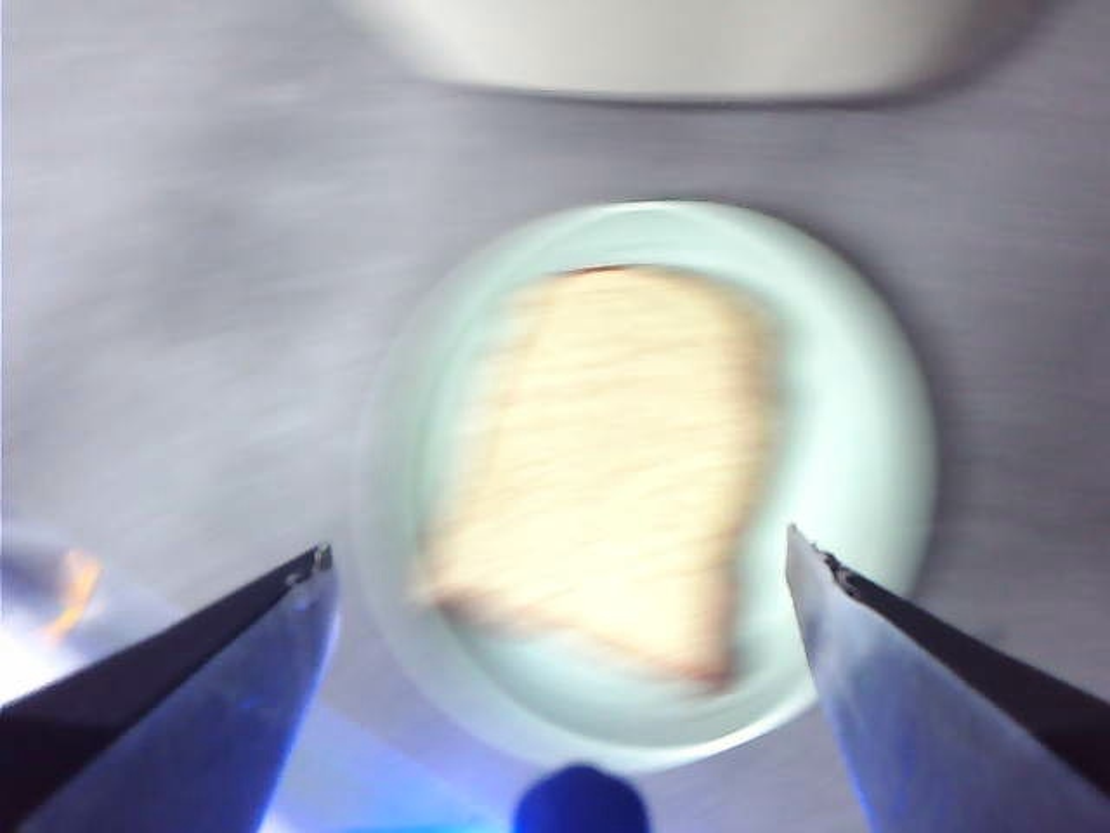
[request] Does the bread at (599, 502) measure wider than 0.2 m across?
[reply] No
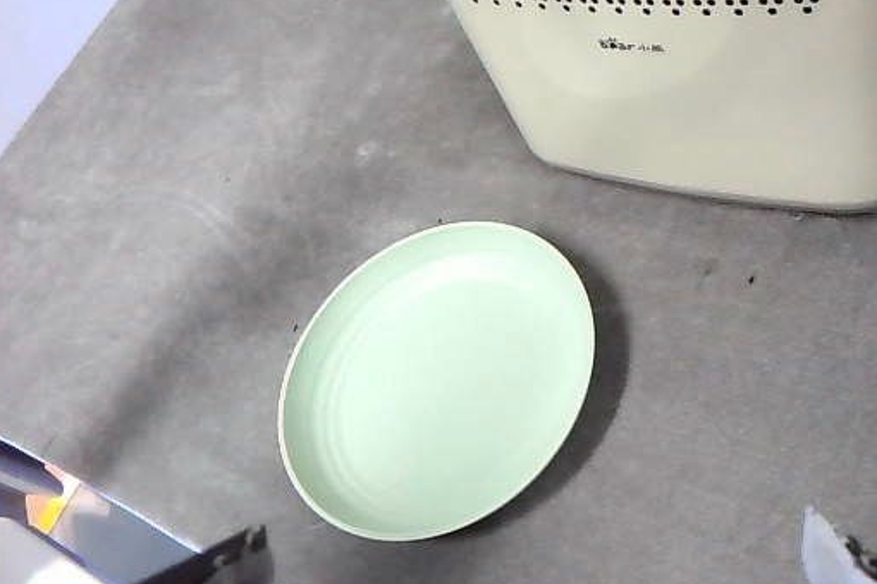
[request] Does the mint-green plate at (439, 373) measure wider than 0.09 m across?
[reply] Yes
